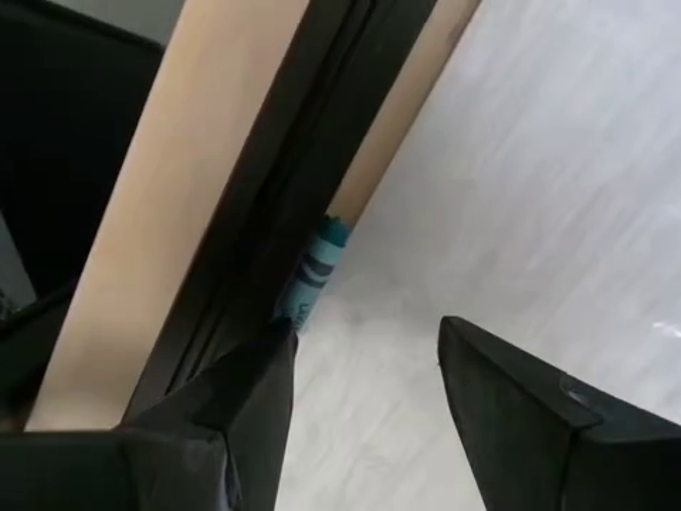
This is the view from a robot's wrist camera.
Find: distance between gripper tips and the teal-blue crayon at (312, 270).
0.8 inches.
